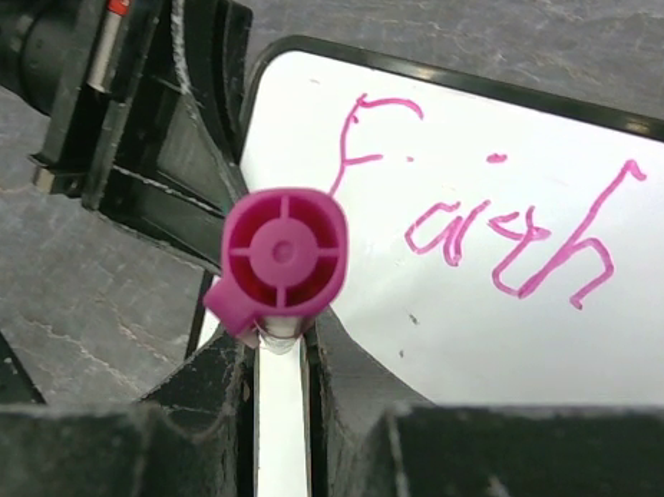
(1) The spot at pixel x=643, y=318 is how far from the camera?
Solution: 16.3 cm
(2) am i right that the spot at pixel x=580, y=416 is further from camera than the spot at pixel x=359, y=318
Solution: no
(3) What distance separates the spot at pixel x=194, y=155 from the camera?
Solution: 21.8 cm
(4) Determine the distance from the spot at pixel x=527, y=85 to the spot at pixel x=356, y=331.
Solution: 24.9 cm
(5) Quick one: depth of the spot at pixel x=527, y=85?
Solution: 37.7 cm
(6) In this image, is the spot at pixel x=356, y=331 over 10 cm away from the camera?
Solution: yes
